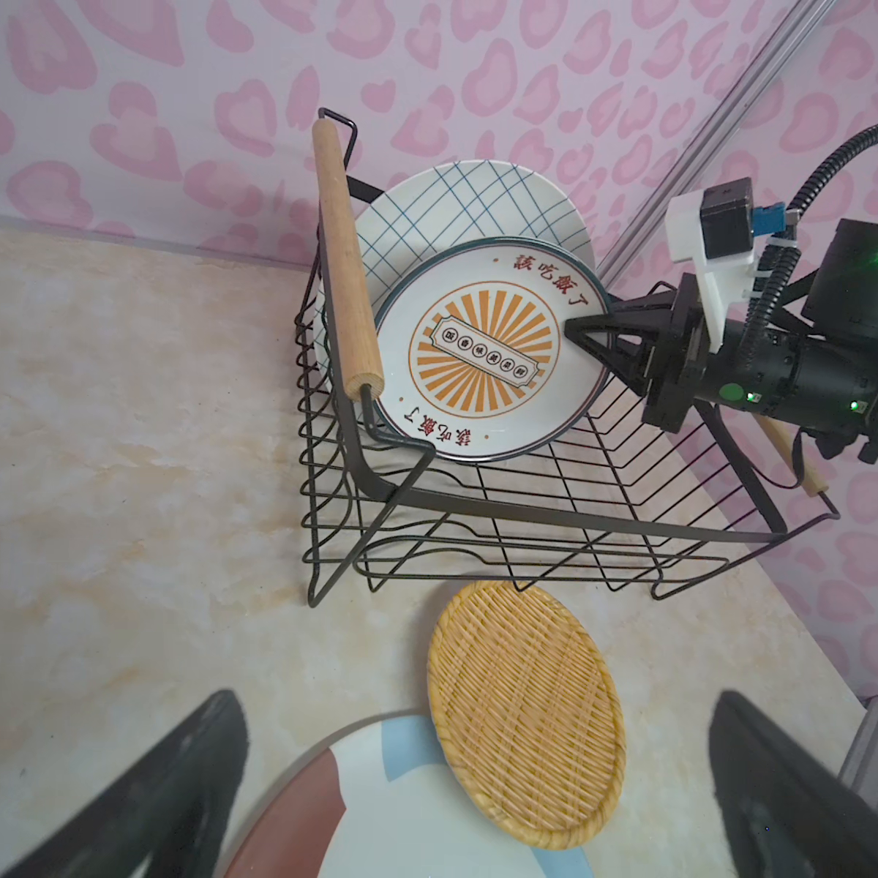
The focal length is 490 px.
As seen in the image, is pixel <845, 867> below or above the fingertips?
In the image, pixel <845, 867> is below the fingertips.
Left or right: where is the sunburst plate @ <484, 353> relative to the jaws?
The answer is right.
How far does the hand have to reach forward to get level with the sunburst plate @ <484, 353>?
0.326 metres more.
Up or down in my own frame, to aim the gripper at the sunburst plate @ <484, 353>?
You'd move down.
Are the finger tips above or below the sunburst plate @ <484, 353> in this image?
In the image, the finger tips are below the sunburst plate @ <484, 353>.
